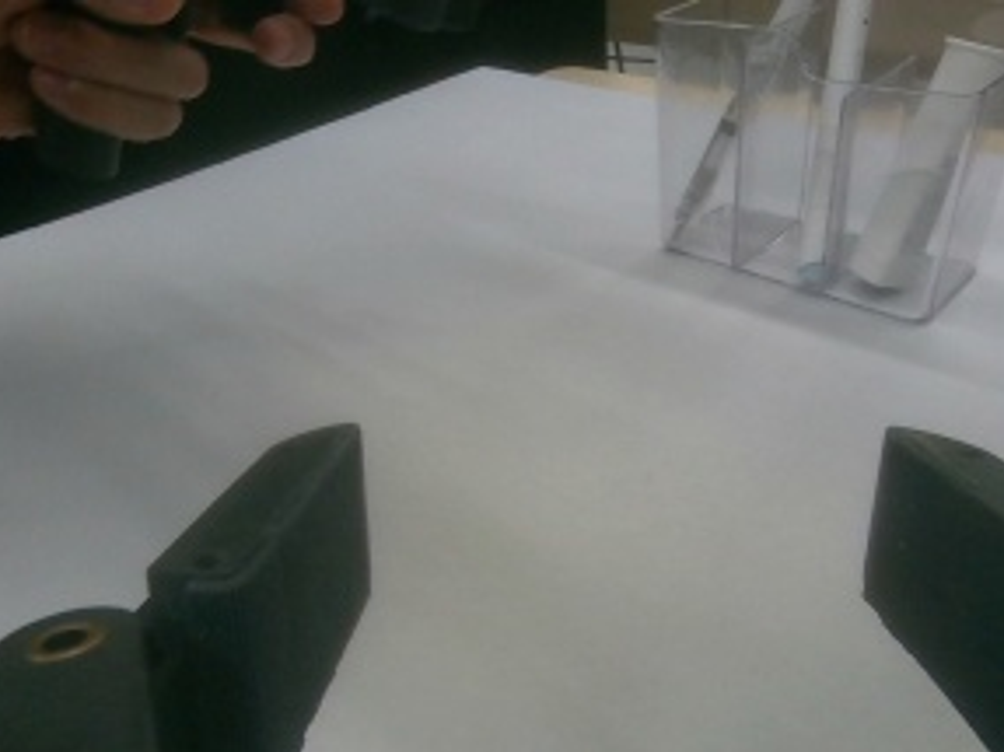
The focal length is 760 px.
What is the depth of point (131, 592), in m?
0.23
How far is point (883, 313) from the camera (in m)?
0.30
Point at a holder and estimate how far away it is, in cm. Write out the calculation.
Location: (834, 106)
Edge pixels: (662, 160), (1002, 160)
Size in the image = 1002 - 662 = 340 px
Physical size ≈ 12.9 cm
Distance = focal length × physical size / size in the image = 760 × 12.9 / 340 = 28.8 cm
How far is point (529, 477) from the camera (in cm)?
24.8
